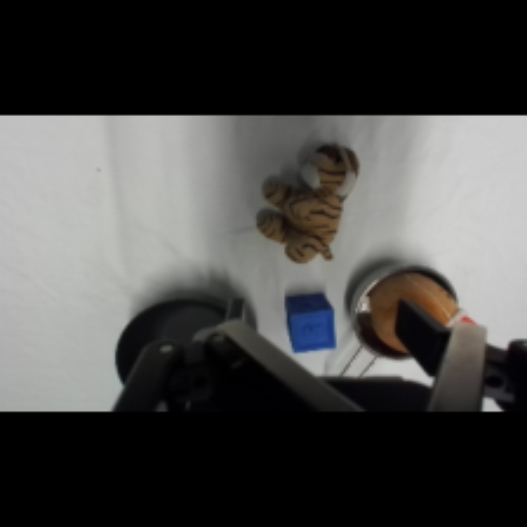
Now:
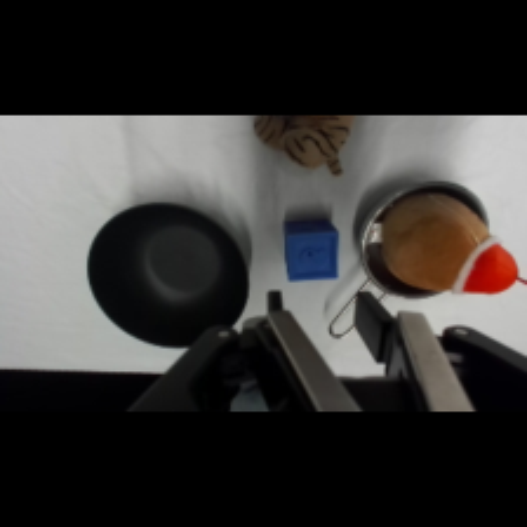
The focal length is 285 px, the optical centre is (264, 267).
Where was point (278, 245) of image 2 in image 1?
[281, 317]
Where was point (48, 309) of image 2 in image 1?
[66, 387]
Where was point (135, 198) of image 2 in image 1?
[154, 286]
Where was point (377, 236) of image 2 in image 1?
[366, 307]
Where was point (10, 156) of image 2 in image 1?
[41, 257]
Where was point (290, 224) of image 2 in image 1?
[290, 300]
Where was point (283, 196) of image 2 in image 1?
[283, 277]
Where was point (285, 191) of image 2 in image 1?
[285, 273]
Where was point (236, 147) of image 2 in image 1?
[241, 240]
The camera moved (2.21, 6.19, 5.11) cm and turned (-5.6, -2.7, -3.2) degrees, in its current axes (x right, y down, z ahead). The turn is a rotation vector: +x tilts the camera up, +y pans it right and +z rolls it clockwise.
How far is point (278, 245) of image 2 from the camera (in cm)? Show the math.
Match in image 1: (281, 317)
Lens distortion: small
With the camera's turn undone = (281, 317) rotated by (5.6, 2.7, 3.2) degrees = (292, 290)
Parallax in y = 290 - 245 = 45 px
Pixels from centre = 290 - 267 = 23 px
Depth = (focal length * move down - pixels from centre * move ahead) / parallax = (285 * 6.19 - 23 * 5.11) / 45 = (1764.15 - 117.53) / 45 = 1646.62 / 45 = 36.6 cm
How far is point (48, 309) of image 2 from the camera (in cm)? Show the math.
Match in image 1: (66, 387)
Lens distortion: small
With the camera's turn undone = (66, 387) rotated by (5.6, 2.7, 3.2) degrees = (86, 342)
Parallax in x = 86 - 48 = 38 px
Pixels from centre = 86 - 264 = -178 px
Depth = (focal length * move right - pixels from centre * move ahead) / parallax = (285 * 2.21 - (-178) * 5.11) / 38 = (629.85 - (-909.58)) / 38 = 1539.43 / 38 = 40.5 cm
